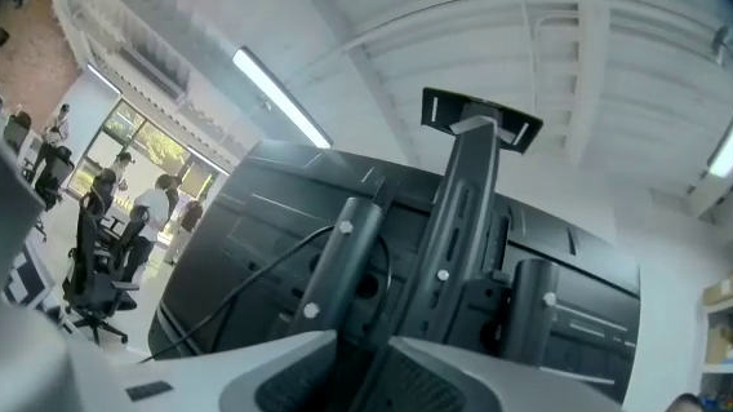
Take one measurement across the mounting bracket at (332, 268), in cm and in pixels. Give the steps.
Actual size ≈ 4.8 cm
Edge pixels: (317, 262), (359, 279)
Apparent size = √((359 − 317)² + (279 − 262)²) = 45 px
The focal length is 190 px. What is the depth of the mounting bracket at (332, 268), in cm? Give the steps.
Depth = focal length × actual size / apparent size = 190 × 4.8 / 45 = 20.3 cm
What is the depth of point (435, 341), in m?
0.195
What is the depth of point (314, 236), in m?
0.265
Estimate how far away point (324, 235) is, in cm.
26.7
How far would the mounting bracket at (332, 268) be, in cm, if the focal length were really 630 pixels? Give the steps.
Depth = focal length × actual size / apparent size = 630 × 4.8 / 45 = 67.2 cm
